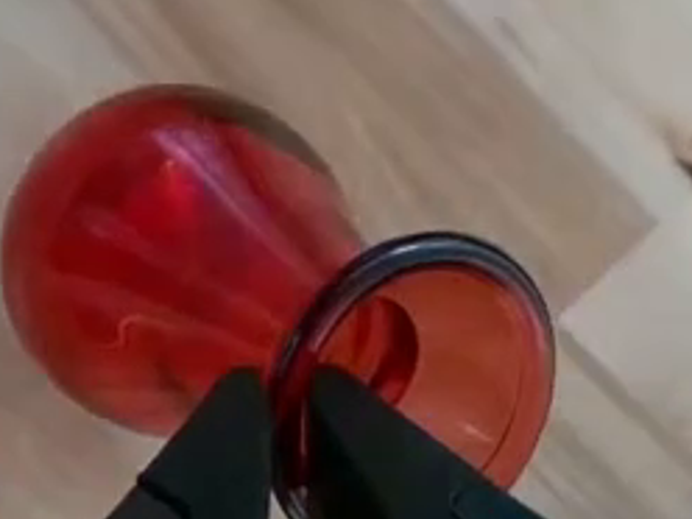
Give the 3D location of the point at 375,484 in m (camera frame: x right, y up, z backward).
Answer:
(0.002, -0.018, -0.076)

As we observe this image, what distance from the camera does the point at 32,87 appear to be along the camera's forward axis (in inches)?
7.76

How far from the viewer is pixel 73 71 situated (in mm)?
198

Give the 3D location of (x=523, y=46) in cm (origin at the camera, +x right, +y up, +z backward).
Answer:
(3.9, 4.9, -21.6)

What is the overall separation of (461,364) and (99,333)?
6.2 cm

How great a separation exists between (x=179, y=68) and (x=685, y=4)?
0.116 metres

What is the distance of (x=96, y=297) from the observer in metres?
0.152

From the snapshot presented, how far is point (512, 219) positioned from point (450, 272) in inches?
4.13

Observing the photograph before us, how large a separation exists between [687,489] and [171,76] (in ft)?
0.544

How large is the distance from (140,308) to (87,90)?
0.072m

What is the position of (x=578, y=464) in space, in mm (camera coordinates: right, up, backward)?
(57, -51, -240)

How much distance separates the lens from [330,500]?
8.5 cm

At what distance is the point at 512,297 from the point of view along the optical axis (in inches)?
5.02

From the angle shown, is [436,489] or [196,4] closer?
[436,489]

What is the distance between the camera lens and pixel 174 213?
0.151 metres

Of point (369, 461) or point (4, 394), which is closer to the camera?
point (369, 461)

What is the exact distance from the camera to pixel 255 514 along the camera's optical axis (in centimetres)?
6.9

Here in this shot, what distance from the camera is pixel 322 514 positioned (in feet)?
0.292

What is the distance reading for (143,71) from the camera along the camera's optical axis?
0.660 feet

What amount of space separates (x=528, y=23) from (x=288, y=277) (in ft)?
0.330

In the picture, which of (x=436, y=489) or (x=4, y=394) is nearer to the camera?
(x=436, y=489)
